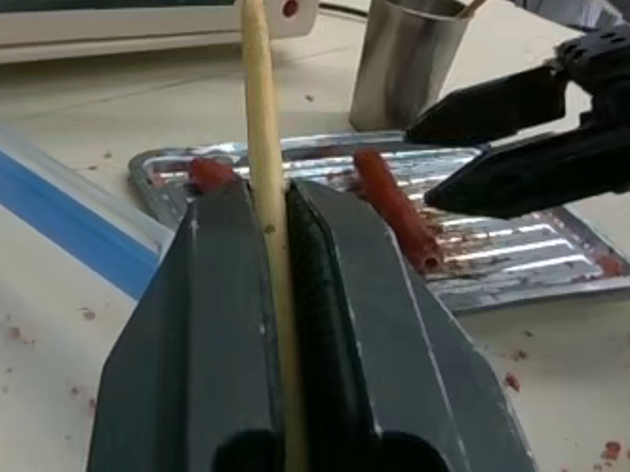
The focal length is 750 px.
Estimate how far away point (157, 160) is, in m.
0.377
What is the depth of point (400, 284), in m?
0.072
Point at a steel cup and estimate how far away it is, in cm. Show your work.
Position in the image: (406, 52)
Endpoints: (362, 54), (446, 70)
Span in pixels = √((446 - 362)² + (70 - 54)²) = 86 px
Actual span ≈ 5.2 cm
Distance = focal length · actual span / span in pixels = 750 · 5.2 / 86 = 45.3 cm
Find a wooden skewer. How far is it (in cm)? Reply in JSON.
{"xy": [259, 80], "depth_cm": 12.1}
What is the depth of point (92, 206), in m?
0.269
